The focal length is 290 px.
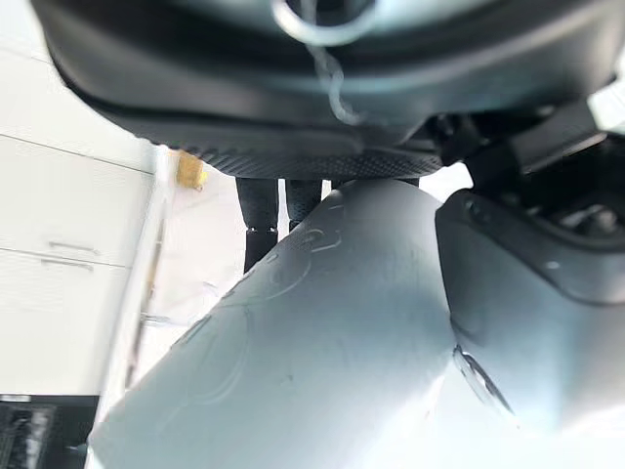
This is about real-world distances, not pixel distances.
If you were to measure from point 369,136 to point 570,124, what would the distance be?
0.03 m

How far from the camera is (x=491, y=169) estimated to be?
0.175ft

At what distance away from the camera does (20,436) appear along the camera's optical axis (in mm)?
811

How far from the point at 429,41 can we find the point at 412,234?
5.7 cm

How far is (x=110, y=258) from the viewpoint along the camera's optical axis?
1.05 m

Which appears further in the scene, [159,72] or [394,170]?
[394,170]

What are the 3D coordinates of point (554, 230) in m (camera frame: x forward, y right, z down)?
(0.045, 0.035, -0.003)

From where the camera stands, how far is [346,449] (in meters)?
0.06

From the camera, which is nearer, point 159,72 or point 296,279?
point 159,72

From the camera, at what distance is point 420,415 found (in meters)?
0.07

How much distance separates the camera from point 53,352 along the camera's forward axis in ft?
2.97

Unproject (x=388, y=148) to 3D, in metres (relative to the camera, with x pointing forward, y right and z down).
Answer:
(0.069, 0.015, -0.024)

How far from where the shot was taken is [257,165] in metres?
0.08

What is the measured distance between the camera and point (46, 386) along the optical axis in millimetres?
874

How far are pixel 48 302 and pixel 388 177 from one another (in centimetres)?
125.6

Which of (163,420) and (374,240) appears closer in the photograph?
(163,420)

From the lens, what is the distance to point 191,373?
0.06 meters

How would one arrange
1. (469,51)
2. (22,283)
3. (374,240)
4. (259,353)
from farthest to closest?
(22,283), (374,240), (259,353), (469,51)

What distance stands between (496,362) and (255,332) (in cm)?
5.4

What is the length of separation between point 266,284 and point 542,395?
65 millimetres

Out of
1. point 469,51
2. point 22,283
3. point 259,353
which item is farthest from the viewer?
point 22,283

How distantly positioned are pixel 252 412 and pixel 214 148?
0.184ft

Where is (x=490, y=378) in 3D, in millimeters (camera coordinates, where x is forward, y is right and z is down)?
(66, 37, 29)
